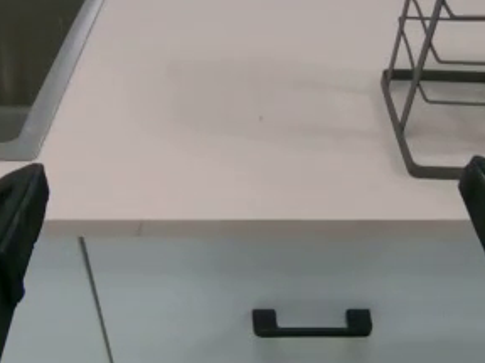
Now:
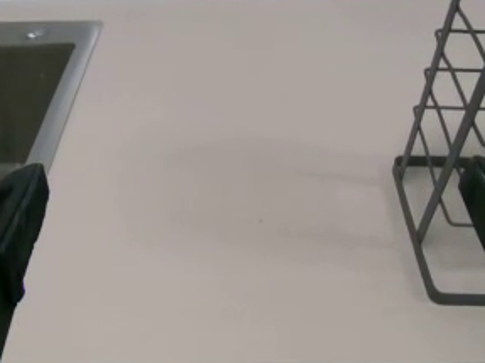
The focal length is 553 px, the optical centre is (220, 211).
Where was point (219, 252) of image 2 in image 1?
[222, 140]
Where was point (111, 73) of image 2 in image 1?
[124, 10]
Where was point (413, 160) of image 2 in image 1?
[397, 73]
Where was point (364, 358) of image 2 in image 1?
[350, 215]
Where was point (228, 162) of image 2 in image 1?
[230, 75]
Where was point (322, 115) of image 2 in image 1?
[317, 42]
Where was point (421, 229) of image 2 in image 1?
[403, 120]
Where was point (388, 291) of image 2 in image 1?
[372, 168]
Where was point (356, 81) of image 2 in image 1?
[349, 18]
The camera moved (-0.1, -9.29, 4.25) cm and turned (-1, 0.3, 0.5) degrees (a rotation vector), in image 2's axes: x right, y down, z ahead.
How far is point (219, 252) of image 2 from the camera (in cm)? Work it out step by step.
In image 1: (222, 140)
Lens distortion: small
Without the rotation = (222, 140) rotated by (1, -0.3, -0.5) degrees = (218, 130)
Disparity in y = 130 - 252 = -122 px
Pixels from centre = 130 - 211 = -81 px
Depth = (focal length × move down - pixels from centre × move ahead) / disparity = (553 × (-9.29) - (-81) × 4.25) / (-122) = (-5137.37 - (-344.25)) / (-122) = -4793.12 / (-122) = 39.3 cm
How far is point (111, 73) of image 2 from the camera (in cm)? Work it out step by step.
In image 1: (124, 10)
Lens distortion: small
Without the rotation = (124, 10) rotated by (1, -0.3, -0.5) degrees = (119, 0)
Disparity in y = 0 - 73 = -73 px
Pixels from centre = 0 - 211 = -211 px
Depth = (focal length × move down - pixels from centre × move ahead) / disparity = (553 × (-9.29) - (-211) × 4.25) / (-73) = (-5137.37 - (-896.75)) / (-73) = -4240.62 / (-73) = 58.1 cm
